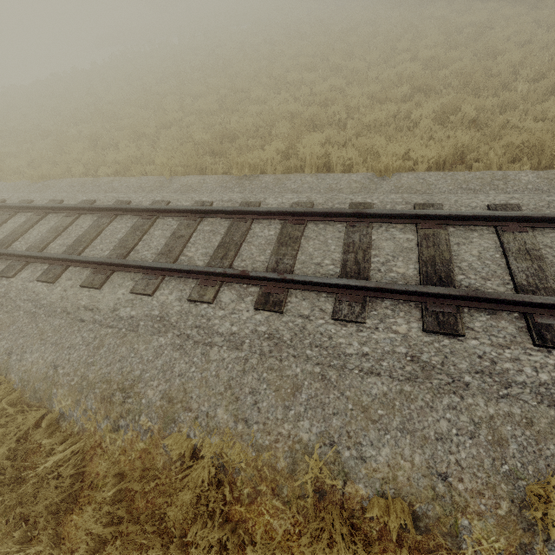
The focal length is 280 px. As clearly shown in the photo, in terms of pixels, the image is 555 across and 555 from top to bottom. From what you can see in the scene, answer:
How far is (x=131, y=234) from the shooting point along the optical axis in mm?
5547

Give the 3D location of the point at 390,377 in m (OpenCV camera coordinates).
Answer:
(1.29, 1.14, 3.16)

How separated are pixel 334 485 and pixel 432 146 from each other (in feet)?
21.3

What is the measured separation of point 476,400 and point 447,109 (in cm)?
769

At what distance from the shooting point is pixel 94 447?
11.9 feet

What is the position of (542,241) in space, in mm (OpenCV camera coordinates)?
(3696, -502, 3871)

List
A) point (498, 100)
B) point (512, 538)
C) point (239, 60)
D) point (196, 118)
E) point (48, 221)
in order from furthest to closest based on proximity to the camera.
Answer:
point (239, 60) > point (196, 118) > point (498, 100) > point (48, 221) > point (512, 538)

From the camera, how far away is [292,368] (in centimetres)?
342

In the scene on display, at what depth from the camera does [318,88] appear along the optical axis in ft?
33.1

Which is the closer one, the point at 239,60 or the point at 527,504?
the point at 527,504

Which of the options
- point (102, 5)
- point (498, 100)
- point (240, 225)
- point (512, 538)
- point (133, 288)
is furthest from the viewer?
point (102, 5)

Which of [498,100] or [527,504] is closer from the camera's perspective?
[527,504]

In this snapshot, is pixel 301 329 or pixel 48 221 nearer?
pixel 301 329

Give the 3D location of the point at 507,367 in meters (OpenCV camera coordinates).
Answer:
(2.43, 0.95, 2.92)

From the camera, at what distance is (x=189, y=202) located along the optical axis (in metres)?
6.09

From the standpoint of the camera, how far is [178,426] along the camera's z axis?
330cm

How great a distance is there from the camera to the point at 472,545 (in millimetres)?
2418

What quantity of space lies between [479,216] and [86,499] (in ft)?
21.1

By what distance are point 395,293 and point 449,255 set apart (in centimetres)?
108

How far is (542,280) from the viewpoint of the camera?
342 cm

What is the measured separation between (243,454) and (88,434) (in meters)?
2.22

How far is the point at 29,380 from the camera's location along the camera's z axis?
404 centimetres

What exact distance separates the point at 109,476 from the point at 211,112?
12610 mm
